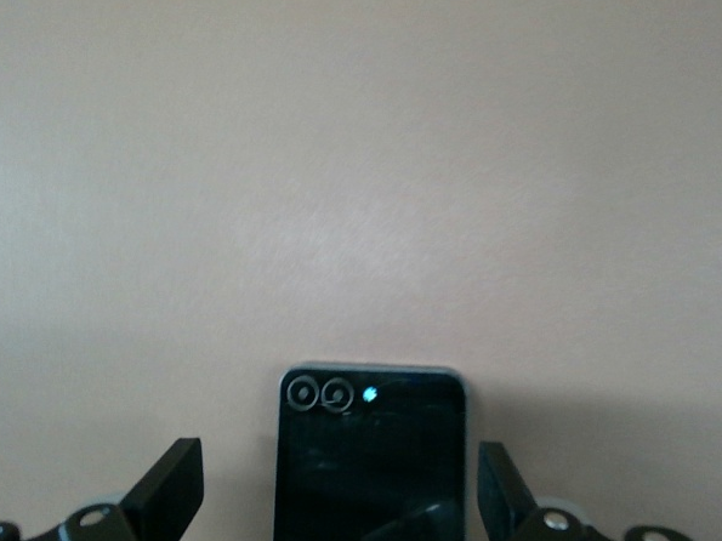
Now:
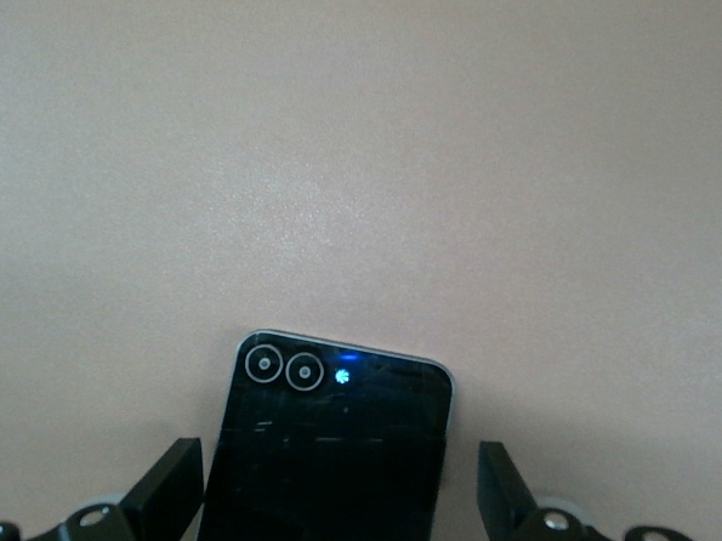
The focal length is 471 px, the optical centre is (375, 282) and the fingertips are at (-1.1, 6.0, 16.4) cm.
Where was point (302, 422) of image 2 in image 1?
[342, 437]
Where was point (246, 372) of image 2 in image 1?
[290, 403]
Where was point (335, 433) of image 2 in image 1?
[370, 442]
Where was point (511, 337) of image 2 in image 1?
[515, 336]
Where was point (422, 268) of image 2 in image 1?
[428, 288]
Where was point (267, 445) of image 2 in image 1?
[318, 460]
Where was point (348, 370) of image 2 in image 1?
[374, 388]
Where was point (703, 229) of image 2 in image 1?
[683, 209]
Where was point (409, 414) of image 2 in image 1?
[430, 419]
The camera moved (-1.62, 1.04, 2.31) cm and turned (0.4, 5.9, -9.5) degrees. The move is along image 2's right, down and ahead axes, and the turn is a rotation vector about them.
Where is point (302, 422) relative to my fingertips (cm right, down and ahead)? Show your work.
Same point in image 1: (342, 437)
Lens distortion: small
Corrected for the turn = (342, 437) rotated by (-0.4, -5.9, 9.5) degrees = (267, 431)
Shift in x = 267 - 302 = -35 px
Pixels from centre = 267 - 375 = -108 px
Depth = (focal length * move right - pixels from centre * move ahead) / shift = (471 * (-1.62) - (-108) * 2.31) / (-35) = (-763.02 - (-249.48)) / (-35) = -513.54 / (-35) = 14.7 cm
Right of the camera = (x - centre x) * depth / focal length = (302 - 375) * 14.7 / 471 = -2.3 cm
Down from the camera = (y - centre y) * depth / focal length = (422 - 282) * 14.7 / 471 = 4.4 cm
From the fingertips = (right, down, depth) - fingertips = (-2.3, 4.4, 14.7) - (-1.1, 6.0, 16.4) = (-1.2, -1.6, -1.7) cm
Between the fingers? maybe
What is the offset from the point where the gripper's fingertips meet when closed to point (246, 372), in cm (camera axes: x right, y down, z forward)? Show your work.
Same point in image 1: (290, 403)
Lens distortion: small
Corrected for the turn = (290, 403) rotated by (-0.4, -5.9, 9.5) degrees = (219, 390)
Shift in x = 219 - 246 = -27 px
Pixels from centre = 219 - 375 = -156 px
Depth = (focal length * move right - pixels from centre * move ahead) / shift = (471 * (-1.62) - (-156) * 2.31) / (-27) = (-763.02 - (-360.36)) / (-27) = -402.66 / (-27) = 14.9 cm
Right of the camera = (x - centre x) * depth / focal length = (246 - 375) * 14.9 / 471 = -4.1 cm
Down from the camera = (y - centre y) * depth / focal length = (372 - 282) * 14.9 / 471 = 2.8 cm
From the fingertips = (right, down, depth) - fingertips = (-4.1, 2.8, 14.9) - (-1.1, 6.0, 16.4) = (-3.0, -3.2, -1.5) cm
Between the fingers? no
